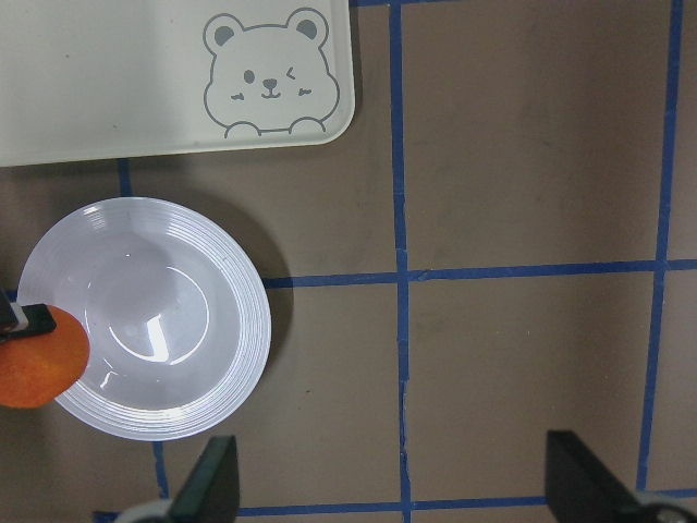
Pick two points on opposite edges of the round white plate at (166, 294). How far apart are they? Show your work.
Actual span ≈ 22.5 cm
Opposite edges: (104, 201), (195, 433)
Apparent span = √((195 - 104)² + (433 - 201)²) = 249 px
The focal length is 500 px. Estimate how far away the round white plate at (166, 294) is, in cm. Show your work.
Depth = focal length × actual span / apparent span = 500 × 22.5 / 249 = 45.2 cm
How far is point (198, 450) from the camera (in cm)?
50.1
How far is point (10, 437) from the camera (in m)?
0.497
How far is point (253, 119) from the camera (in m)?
0.436
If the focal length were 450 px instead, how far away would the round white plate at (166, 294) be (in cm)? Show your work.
Depth = focal length × actual span / apparent span = 450 × 22.5 / 249 = 40.7 cm
